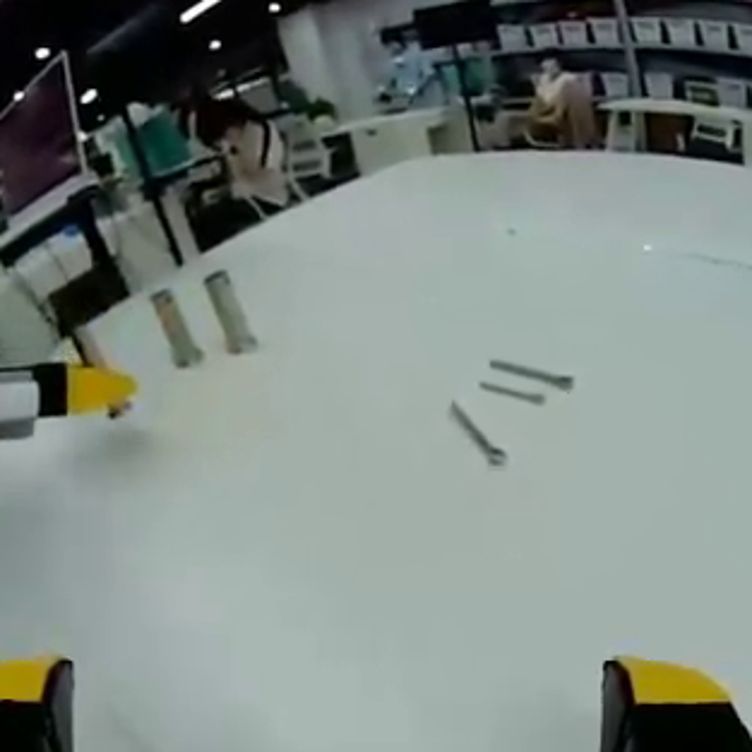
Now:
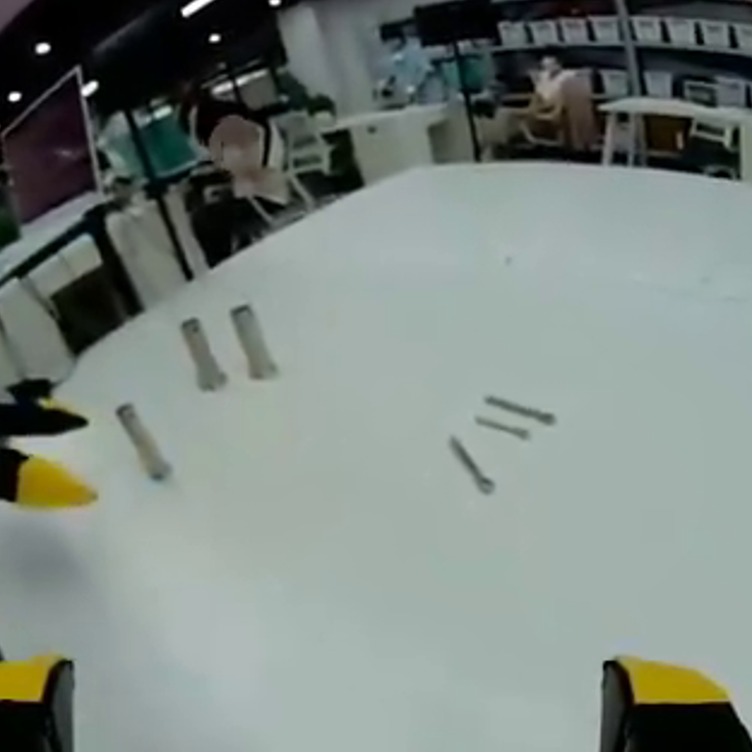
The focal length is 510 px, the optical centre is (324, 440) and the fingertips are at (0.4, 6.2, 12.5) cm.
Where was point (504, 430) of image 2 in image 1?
[514, 395]
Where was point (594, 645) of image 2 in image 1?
[604, 623]
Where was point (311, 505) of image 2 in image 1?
[294, 481]
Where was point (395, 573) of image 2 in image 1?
[387, 558]
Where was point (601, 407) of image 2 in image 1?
[614, 375]
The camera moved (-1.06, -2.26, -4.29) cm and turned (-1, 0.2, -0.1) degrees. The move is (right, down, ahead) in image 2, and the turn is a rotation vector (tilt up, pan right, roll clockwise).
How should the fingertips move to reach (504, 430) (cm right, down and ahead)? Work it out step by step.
Same point in image 1: (514, 395)
Lens distortion: small
Without the rotation = (514, 395) rotated by (1, -0.2, 0.1) degrees = (512, 386)
Shift in y = 386 - 430 = -44 px
Pixels from centre = 386 - 440 = -54 px
Depth = (focal length * move down - pixels from centre * move ahead) / shift = (510 * (-2.26) - (-54) * (-4.29)) / (-44) = (-1152.6 - 231.66) / (-44) = -1384.26 / (-44) = 31.5 cm
Right of the camera ~ 11.6 cm
Down from the camera ~ -0.6 cm
From the fingertips = (right, down, depth) - fingertips = (11.6, -0.6, 31.5) - (0.4, 6.2, 12.5) = (11.2, -6.8, 19.0) cm
Between the fingers? no
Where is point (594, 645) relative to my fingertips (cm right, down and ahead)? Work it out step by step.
Same point in image 1: (604, 623)
Lens distortion: too large to triangulate
Depth by eye ~ 18.6 cm
Right of the camera ~ 11.7 cm
Down from the camera ~ 8.9 cm
From the fingertips = (right, down, depth) - fingertips = (11.7, 8.9, 18.6) - (0.4, 6.2, 12.5) = (11.3, 2.7, 6.1) cm
Between the fingers? no
